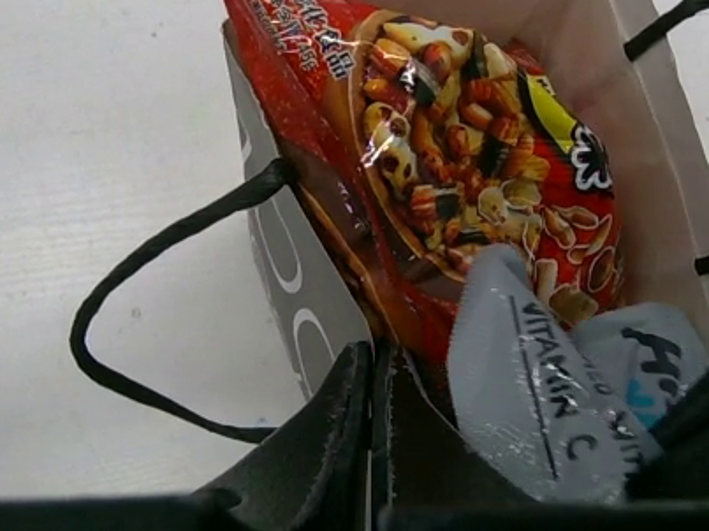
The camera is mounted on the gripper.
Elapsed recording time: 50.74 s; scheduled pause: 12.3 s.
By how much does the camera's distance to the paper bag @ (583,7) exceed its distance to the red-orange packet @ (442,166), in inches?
roughly 1.2 in
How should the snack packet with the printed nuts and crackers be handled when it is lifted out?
It should be gripped gently by its edge so that the contents are not crushed and the wrapper is not torn.
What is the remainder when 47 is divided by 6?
The remainder when 47 is divided by 6 is 5.
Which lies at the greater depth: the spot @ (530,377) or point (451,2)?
point (451,2)
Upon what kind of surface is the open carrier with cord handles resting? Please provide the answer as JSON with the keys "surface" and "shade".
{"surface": "flat tabletop-like surface", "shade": "light"}
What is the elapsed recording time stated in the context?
The elapsed recording time is 50.74 s.
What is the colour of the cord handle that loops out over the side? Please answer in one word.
Black
